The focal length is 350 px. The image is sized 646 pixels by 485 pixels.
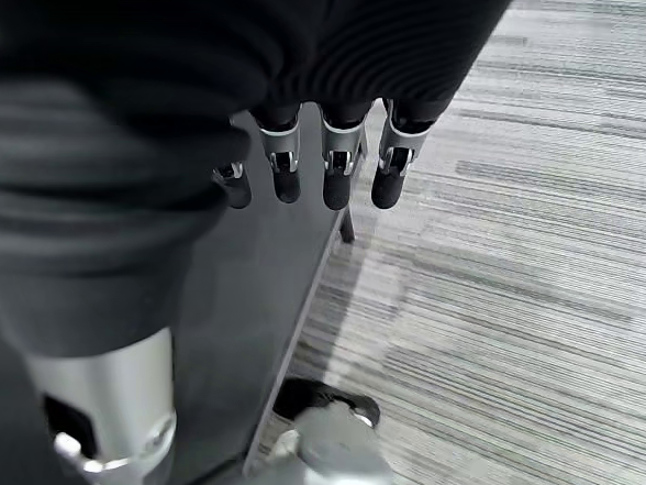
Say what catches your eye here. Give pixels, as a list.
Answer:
- striped grey floor (527, 258)

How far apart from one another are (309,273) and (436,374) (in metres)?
0.307

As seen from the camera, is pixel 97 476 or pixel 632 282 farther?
pixel 632 282

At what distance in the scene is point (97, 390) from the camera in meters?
0.066

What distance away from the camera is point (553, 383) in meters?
0.526

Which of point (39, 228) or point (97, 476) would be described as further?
point (97, 476)

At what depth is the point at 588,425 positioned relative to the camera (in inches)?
19.63

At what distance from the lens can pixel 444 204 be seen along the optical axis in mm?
664

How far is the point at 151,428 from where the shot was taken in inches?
3.10

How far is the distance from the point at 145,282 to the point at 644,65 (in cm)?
94.0

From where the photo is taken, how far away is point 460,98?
73.7 cm

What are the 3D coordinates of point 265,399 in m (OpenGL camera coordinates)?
(-0.062, -0.167, -0.362)

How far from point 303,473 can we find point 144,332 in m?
0.265

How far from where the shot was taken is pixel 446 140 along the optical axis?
2.328 ft

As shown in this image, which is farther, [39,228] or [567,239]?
[567,239]

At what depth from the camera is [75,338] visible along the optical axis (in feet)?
0.199

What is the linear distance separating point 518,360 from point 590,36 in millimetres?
647

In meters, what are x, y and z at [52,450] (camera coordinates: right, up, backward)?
(-0.125, -0.096, -0.153)
